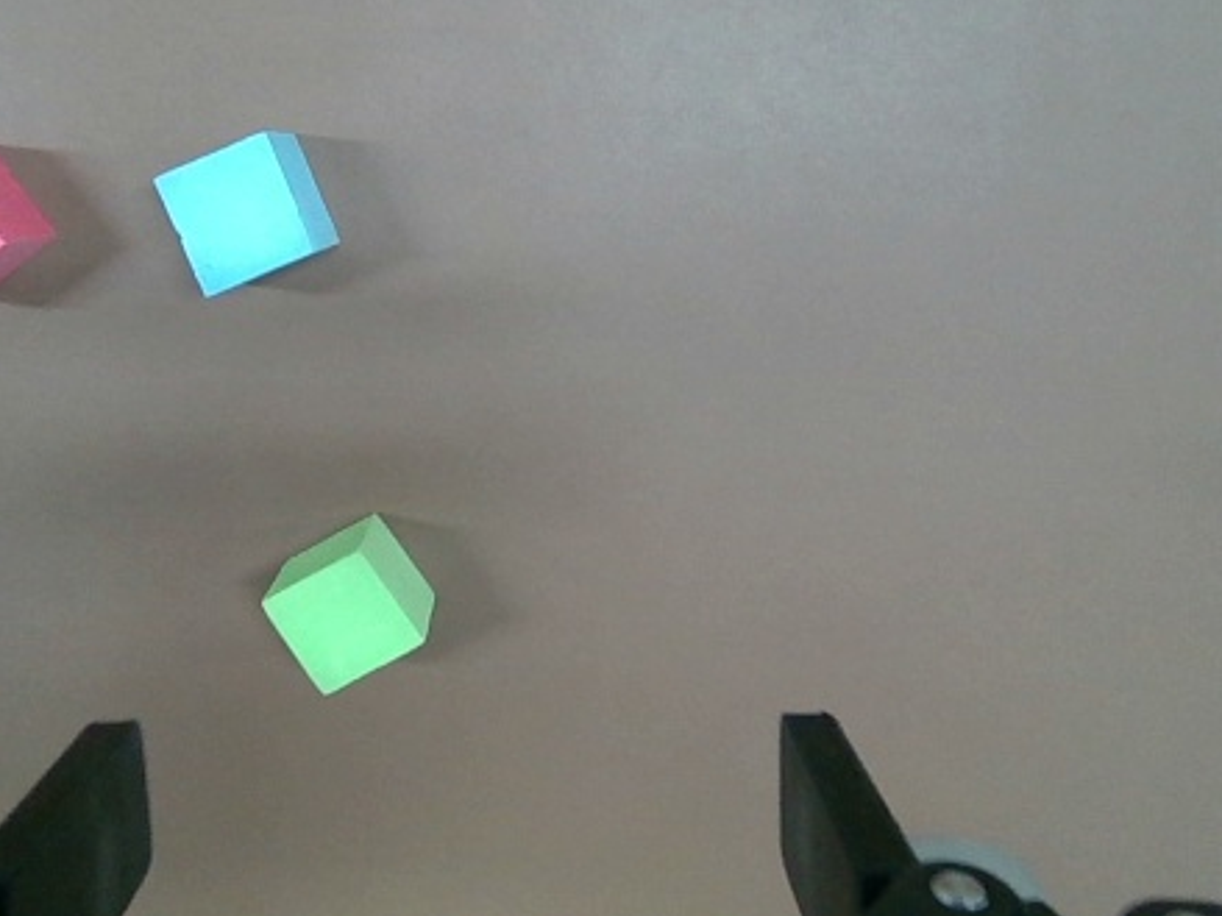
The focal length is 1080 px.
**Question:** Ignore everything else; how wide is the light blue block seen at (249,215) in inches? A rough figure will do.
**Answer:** about 3 inches

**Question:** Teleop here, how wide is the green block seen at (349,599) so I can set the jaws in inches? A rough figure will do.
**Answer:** about 3 inches

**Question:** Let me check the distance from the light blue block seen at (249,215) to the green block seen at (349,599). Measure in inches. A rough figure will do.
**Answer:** about 8 inches

